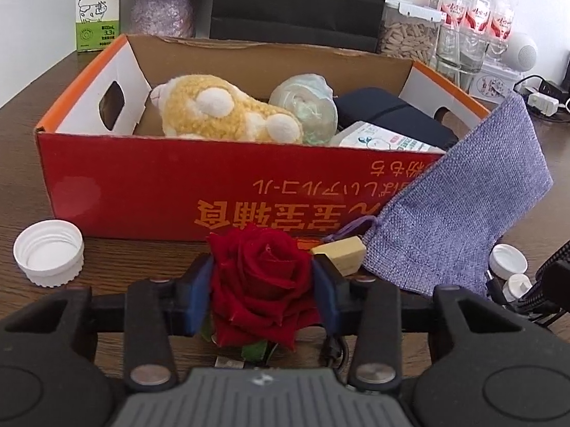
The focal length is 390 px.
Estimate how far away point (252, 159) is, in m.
0.196
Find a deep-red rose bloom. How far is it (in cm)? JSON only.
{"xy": [262, 275], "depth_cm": 13.7}
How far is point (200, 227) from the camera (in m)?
0.220
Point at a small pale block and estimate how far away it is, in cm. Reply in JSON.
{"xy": [345, 254], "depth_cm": 20.5}
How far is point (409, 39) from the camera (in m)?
0.570
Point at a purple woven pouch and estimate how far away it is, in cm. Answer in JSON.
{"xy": [434, 236], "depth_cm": 23.1}
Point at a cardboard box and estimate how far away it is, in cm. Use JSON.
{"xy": [114, 178], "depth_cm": 19.4}
